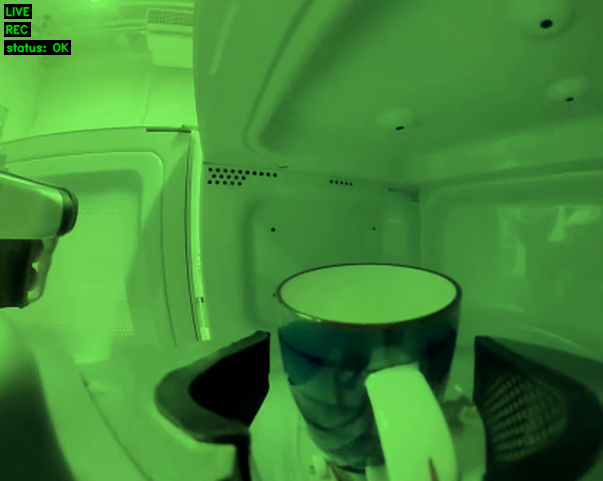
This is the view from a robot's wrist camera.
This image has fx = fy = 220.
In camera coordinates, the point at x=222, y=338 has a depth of 207 mm.
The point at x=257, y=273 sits 220 mm from the camera.
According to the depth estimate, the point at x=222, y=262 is 200 mm from the camera.
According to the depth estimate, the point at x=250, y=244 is 213 mm from the camera.
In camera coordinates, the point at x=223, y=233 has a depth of 198 mm.
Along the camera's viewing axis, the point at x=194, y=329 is 200 mm out.
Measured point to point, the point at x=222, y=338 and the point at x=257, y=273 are 71 mm apart.
